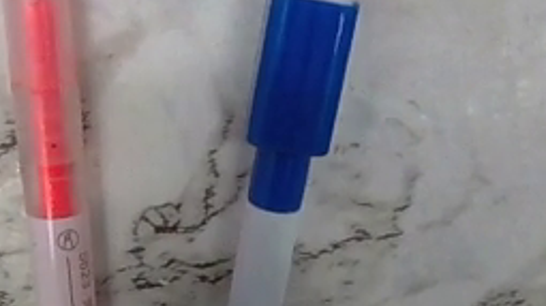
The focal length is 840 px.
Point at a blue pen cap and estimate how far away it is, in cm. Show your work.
Position in the image: (311, 24)
Opposite edges: (260, 69), (340, 83)
Size in pixels = sqrt((340 - 260)^2 + (83 - 69)^2) = 81 px
Real size: about 1.2 cm
Depth = focal length * real size / size in pixels = 840 * 1.2 / 81 = 12.4 cm
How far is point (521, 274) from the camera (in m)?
0.15
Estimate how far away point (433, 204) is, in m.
0.14
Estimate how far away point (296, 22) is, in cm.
11.7
